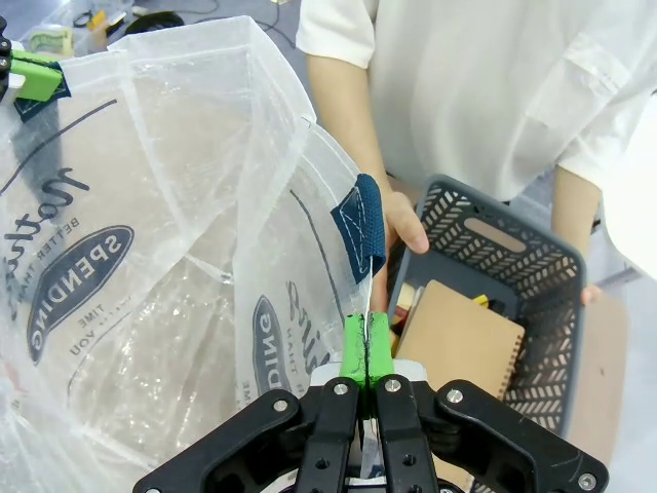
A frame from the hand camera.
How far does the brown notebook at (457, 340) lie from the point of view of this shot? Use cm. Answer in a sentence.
It's roughly 44.4 centimeters from the lens.
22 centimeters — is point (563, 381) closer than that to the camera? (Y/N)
N.
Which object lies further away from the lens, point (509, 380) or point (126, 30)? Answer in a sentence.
Point (126, 30), it's more distant.
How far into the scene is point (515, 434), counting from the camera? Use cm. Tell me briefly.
8.3 centimeters, roughly.
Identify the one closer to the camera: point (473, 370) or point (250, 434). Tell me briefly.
Point (250, 434).
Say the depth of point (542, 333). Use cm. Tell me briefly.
About 48.1 centimeters from the camera.
